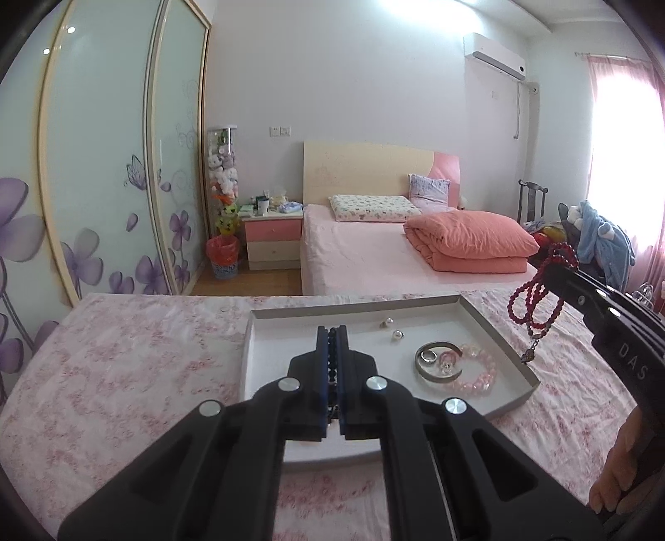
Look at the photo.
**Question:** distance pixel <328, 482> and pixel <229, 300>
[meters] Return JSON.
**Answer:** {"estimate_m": 0.317}

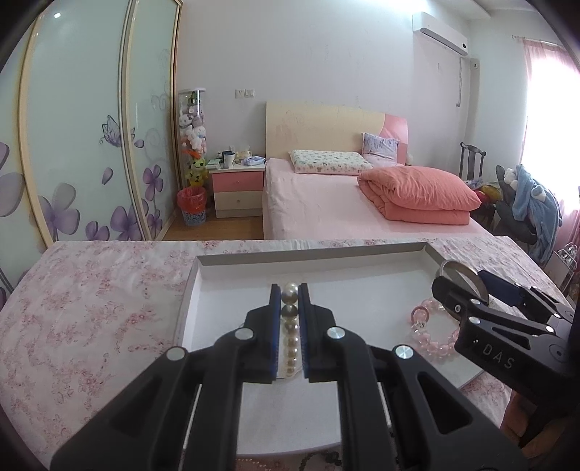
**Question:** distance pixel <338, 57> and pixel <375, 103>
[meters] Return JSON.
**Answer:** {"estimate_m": 0.600}

